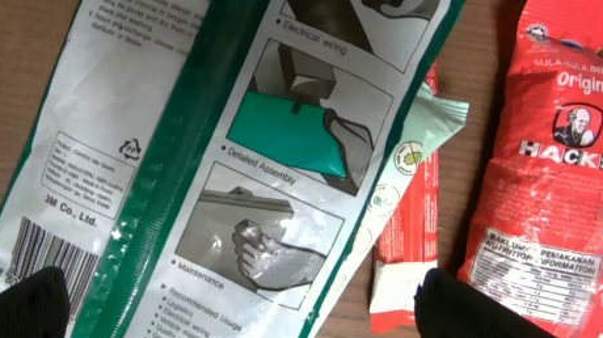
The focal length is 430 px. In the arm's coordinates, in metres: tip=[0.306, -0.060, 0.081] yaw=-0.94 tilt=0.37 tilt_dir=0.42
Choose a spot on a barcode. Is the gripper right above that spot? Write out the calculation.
Barcode: at (42, 250)
Spot straight below the gripper: (223, 224)
Offset right in the image ≈ -0.068 m
Offset up in the image ≈ -0.015 m
Image right, in the arm's axes = (cos(yaw), sin(yaw)) = (cos(-0.94), sin(-0.94)) = (0.590, -0.808)
Image up, in the arm's axes = (-sin(yaw), cos(yaw)) = (0.808, 0.590)
Move = offset right × image right + offset up × image up = -0.068 × (0.590, -0.808) + (-0.015) × (0.808, 0.590) = (-0.052, 0.046) m
New position = tip + move = (0.306, -0.060) + (-0.052, 0.046) = (0.254, -0.014) m
Length of the move = √((-0.052)² + 0.046²) = 0.069 m
Lined up (within 0.02 m)? 0.069 ≥ 0.02, so no
